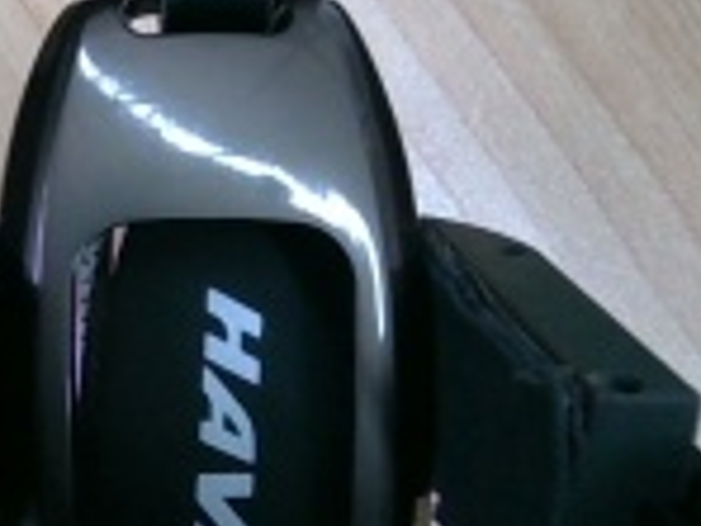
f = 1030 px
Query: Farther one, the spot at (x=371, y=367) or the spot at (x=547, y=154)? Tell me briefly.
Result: The spot at (x=547, y=154) sits farther back.
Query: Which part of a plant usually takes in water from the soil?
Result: The roots
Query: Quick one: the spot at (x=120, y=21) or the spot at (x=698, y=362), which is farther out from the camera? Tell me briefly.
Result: The spot at (x=698, y=362), I'd say.
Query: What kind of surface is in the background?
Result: It is a pale surface that looks like wood.
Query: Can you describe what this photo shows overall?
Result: A close-up shows a shiny, dark grey rounded frame around a black center with pale lettering. A dark, blocky part with small holes sits to its right. Behind them is a pale surface with a wood-like grain.
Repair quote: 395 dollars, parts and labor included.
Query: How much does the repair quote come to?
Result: The repair quote comes to 395 dollars.
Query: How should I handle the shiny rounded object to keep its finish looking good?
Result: Hold it gently and avoid scratching it.
